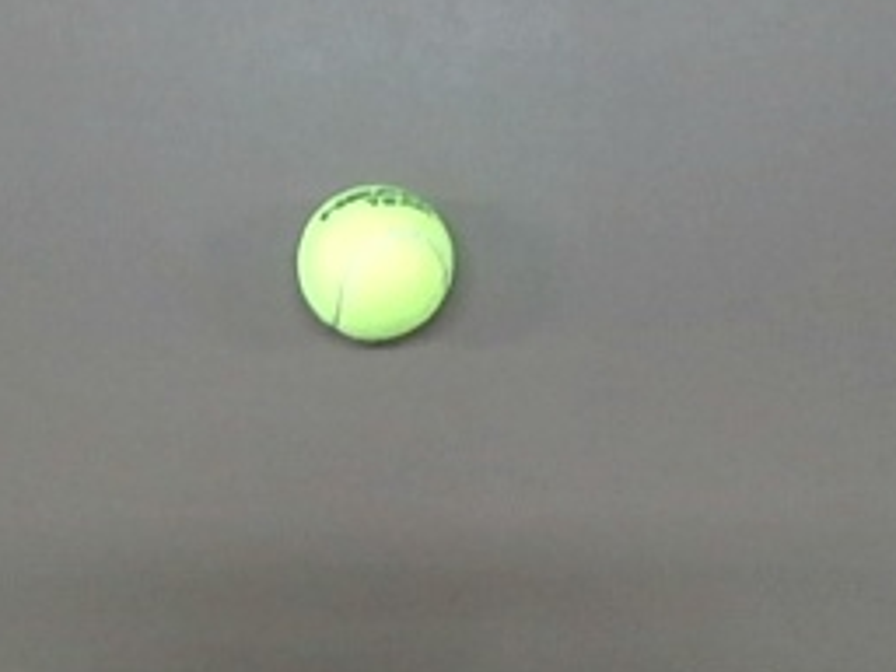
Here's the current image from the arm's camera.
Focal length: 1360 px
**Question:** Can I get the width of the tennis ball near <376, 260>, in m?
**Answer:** 0.065 metres.

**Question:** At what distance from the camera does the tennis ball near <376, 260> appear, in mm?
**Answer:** 562 millimetres.

